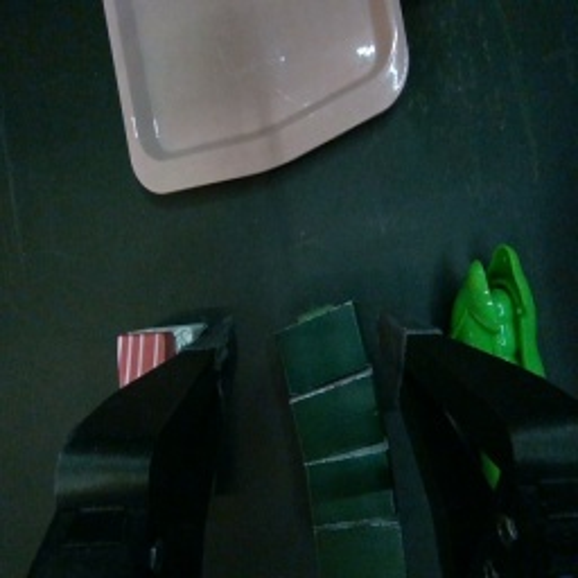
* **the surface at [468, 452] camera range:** 4.2 inches
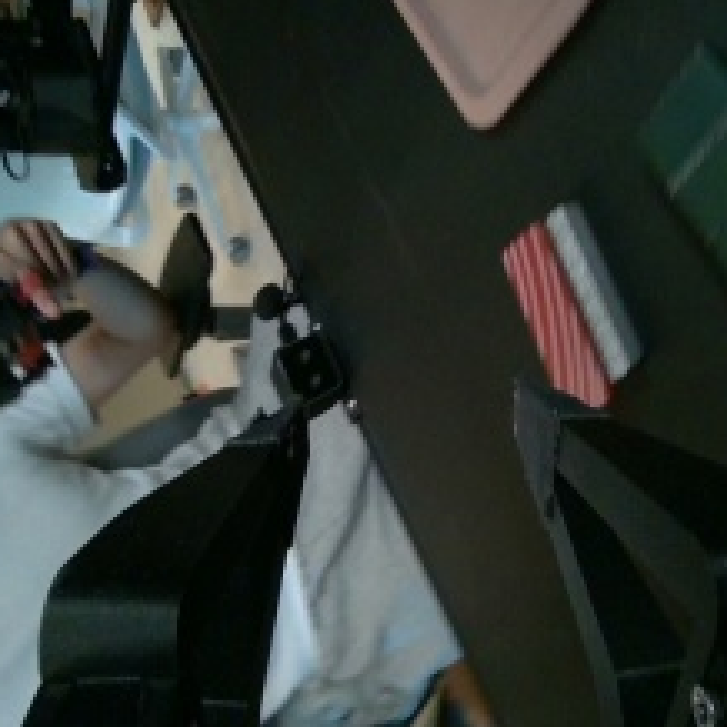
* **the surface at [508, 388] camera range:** 13.3 inches
